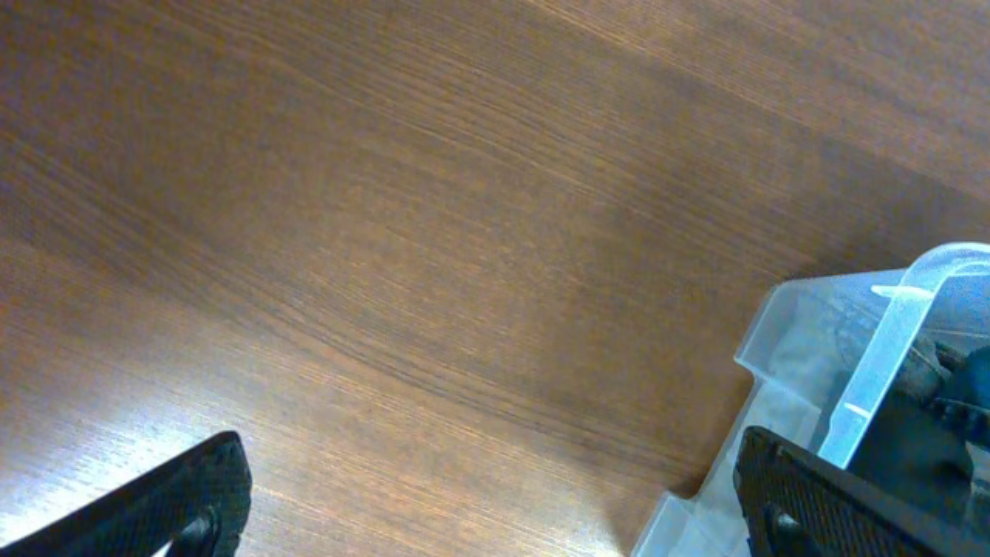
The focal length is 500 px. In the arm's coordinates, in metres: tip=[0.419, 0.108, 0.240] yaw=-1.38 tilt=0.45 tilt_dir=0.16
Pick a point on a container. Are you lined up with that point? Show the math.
Container: pixel (846, 325)
Spot straight below the gripper: (488, 326)
Error right in the picture ~ 0.193 m
Error up in the picture ~ 0.011 m
Picture right, in the arm's axes = (cos(yaw), sin(yaw)) = (cos(-1.38), sin(-1.38)) = (0.190, -0.982)
Picture up, in the arm's axes = (-sin(yaw), cos(yaw)) = (0.982, 0.190)
Move = error right * picture right + error up * picture up = 0.193 * (0.190, -0.982) + 0.011 * (0.982, 0.190) = (0.047, -0.187) m
Goal = tip + move = (0.419, 0.108) + (0.047, -0.187) = (0.466, -0.079) m
Distance to move = sqrt(0.047**2 + (-0.187)**2) = 0.193 m
Lined up (within 0.02 m)? 0.193 >= 0.02, so no
